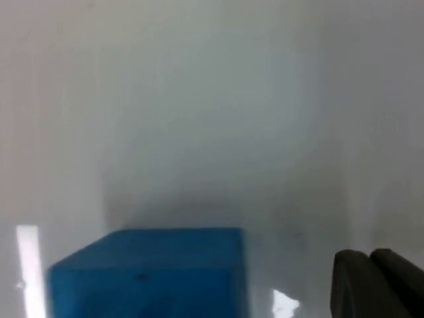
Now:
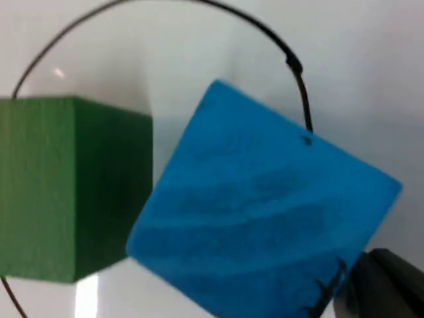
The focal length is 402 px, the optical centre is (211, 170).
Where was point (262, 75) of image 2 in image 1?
out of view
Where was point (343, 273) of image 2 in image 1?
on the gripper
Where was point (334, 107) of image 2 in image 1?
out of view
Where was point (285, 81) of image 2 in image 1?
out of view
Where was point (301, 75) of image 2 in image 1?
out of view
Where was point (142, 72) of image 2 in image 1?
out of view
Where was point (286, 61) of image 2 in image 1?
out of view
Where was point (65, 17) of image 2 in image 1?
out of view
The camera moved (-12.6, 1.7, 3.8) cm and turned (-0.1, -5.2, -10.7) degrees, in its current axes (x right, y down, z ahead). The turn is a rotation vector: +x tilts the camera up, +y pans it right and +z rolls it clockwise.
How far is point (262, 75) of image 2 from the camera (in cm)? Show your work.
Match in image 1: out of view, so can't triangulate
Depth by eye ~ 14.2 cm
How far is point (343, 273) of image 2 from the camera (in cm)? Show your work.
Match in image 1: it moves with the camera, so can't triangulate
Depth by eye ~ 8.6 cm
